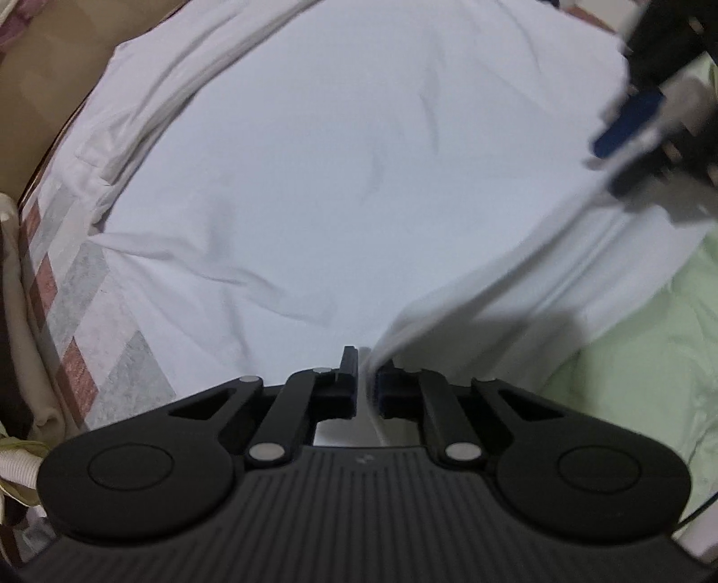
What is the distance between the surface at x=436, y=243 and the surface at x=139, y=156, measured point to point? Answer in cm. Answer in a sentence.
Measured in 3D, the distance from the surface at x=436, y=243 to the surface at x=139, y=156 is 29.6 centimetres.

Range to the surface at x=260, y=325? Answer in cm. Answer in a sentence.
The camera is separated from the surface at x=260, y=325 by 21.3 centimetres.

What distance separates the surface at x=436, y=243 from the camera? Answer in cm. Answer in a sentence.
The surface at x=436, y=243 sits 19.4 centimetres from the camera.

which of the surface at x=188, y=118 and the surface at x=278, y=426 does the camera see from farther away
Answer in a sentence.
Seen from the camera, of the surface at x=188, y=118 and the surface at x=278, y=426 the further one is the surface at x=188, y=118.

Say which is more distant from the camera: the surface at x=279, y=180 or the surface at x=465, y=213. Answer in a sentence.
Of the surface at x=279, y=180 and the surface at x=465, y=213, the one with the larger depth is the surface at x=279, y=180.

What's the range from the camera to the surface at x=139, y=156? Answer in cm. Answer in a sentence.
Looking through the camera, the surface at x=139, y=156 is about 26.6 centimetres away.

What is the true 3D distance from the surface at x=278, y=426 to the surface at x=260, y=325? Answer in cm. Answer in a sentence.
The vector from the surface at x=278, y=426 to the surface at x=260, y=325 has a length of 15.1 centimetres.

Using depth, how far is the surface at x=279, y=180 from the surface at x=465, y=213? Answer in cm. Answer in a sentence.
The distance separating the surface at x=279, y=180 and the surface at x=465, y=213 is roughly 13.0 centimetres.

